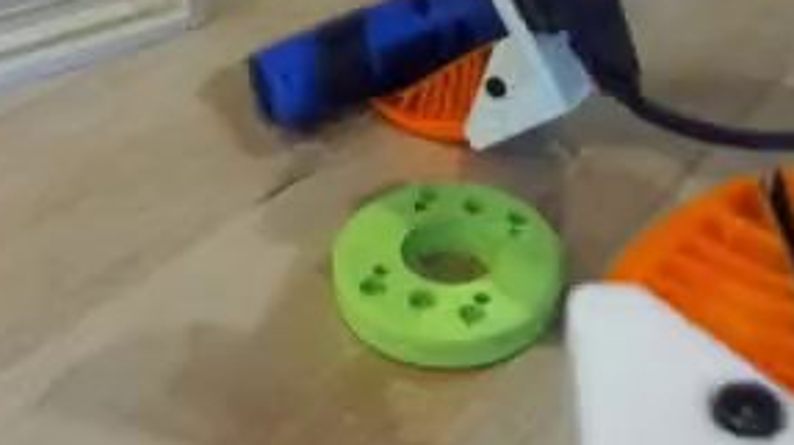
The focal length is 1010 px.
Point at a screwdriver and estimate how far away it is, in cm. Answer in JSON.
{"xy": [377, 48], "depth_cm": 47.4}
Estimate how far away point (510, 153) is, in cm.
47.1
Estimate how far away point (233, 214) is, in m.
0.42
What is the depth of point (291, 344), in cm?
37.0
